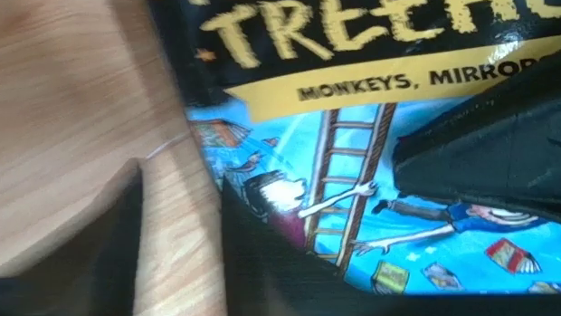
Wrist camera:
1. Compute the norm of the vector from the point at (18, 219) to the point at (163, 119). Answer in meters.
around 0.049 m
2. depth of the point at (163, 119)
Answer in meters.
around 0.161 m
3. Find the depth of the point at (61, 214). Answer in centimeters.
around 16.1 cm
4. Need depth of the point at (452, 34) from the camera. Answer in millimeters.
around 120 mm
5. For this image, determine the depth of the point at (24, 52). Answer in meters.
around 0.132 m
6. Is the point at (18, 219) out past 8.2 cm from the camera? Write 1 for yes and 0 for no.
1
